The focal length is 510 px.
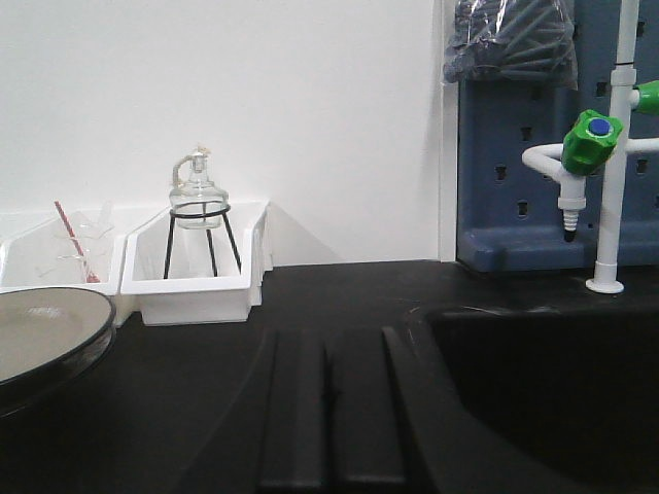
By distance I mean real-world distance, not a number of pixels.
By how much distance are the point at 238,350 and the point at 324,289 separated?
19.8 centimetres

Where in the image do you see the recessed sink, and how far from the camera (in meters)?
(556, 391), 0.636 meters

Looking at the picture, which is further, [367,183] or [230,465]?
[367,183]

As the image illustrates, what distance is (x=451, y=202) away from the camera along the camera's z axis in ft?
2.636

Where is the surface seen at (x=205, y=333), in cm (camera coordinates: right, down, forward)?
(-15.0, 12.2, 61.3)

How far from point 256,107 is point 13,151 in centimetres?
38.8

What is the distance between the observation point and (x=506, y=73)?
67.8cm

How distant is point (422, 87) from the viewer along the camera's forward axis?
0.772 metres

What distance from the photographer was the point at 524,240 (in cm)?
75.3

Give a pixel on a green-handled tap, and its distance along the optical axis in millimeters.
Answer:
[588, 139], 438 millimeters

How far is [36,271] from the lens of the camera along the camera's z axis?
67.8cm

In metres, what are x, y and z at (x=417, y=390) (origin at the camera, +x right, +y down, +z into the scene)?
(0.015, 0.027, 0.088)

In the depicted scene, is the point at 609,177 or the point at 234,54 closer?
the point at 609,177

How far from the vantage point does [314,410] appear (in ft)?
0.274

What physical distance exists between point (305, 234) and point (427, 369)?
0.369 metres

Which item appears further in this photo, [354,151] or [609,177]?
[354,151]

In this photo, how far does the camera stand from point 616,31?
71.9 cm

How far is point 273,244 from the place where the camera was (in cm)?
84.2

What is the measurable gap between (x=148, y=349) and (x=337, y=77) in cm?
46.4
